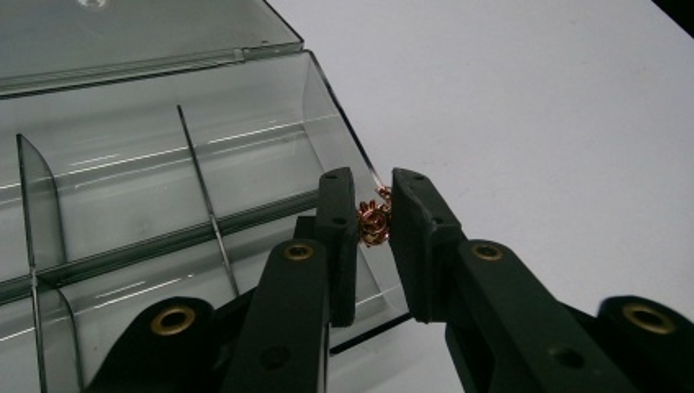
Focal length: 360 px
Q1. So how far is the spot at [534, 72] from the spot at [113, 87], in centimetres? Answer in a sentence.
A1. My estimate is 26.7 cm.

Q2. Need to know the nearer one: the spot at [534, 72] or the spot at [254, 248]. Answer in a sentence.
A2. That's the spot at [254, 248].

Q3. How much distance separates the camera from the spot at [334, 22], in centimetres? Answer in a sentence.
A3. I'd say 23.8 cm.

